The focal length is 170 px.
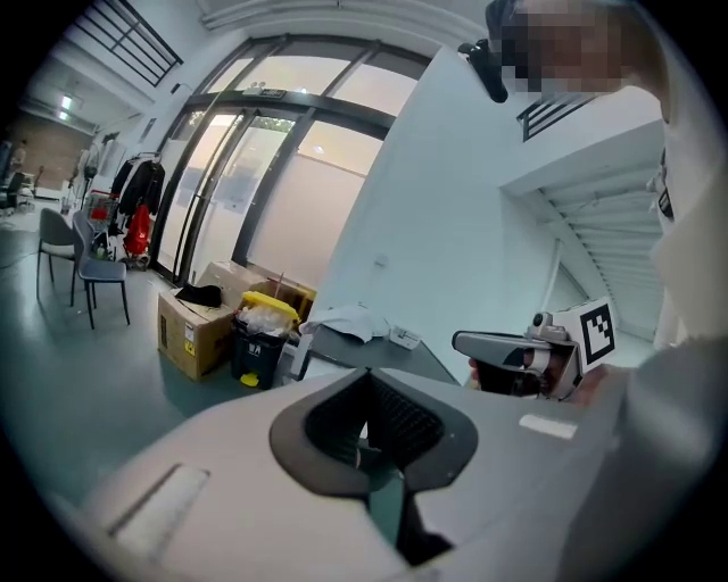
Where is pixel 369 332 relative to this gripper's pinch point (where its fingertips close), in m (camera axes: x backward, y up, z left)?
(-0.577, -0.123, -0.007)

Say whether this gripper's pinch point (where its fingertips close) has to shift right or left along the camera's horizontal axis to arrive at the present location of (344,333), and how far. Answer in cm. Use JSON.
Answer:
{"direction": "left", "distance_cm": 9.4}

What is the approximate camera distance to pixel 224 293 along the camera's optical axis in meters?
1.092

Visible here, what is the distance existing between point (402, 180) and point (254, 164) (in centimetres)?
155.0

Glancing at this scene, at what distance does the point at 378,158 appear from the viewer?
118.3 centimetres

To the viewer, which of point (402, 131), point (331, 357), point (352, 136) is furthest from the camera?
point (352, 136)

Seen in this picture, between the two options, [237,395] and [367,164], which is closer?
[237,395]

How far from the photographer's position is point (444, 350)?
1.455 meters

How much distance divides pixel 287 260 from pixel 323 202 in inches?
26.16

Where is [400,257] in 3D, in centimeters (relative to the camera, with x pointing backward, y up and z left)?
(-131.3, 24.8, -27.6)

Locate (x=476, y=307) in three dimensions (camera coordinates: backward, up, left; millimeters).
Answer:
(-1410, -167, -1008)

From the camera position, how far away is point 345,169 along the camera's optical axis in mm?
1492

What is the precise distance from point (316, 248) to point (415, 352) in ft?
4.186

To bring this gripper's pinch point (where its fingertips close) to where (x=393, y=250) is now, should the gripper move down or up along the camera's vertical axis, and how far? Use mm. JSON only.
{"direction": "up", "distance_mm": 353}

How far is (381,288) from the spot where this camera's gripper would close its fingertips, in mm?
1237

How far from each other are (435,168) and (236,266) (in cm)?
194.0

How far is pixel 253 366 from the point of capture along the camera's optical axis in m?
1.035

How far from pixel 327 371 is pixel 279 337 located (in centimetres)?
69.3

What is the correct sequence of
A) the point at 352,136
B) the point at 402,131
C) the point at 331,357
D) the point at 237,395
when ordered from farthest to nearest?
the point at 352,136 > the point at 402,131 > the point at 237,395 > the point at 331,357

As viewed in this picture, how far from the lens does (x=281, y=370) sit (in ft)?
4.423

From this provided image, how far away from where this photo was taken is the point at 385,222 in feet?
4.171

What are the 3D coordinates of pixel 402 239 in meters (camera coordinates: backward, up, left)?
(-1.295, 0.390, -0.285)

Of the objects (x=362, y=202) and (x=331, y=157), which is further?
(x=331, y=157)

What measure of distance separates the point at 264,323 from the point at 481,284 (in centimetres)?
174.4

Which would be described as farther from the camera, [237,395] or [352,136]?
[352,136]

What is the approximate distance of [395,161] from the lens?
120.3 centimetres

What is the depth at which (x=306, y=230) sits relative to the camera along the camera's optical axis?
5.092 feet
